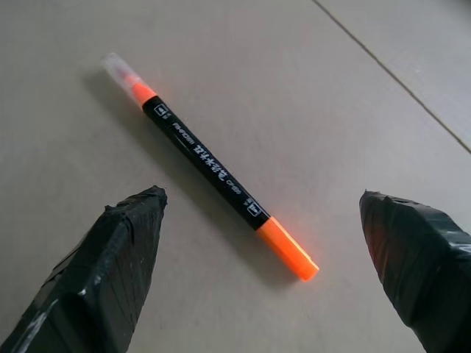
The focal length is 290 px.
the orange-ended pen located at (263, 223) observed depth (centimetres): 13.9
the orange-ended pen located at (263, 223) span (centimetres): 15.8
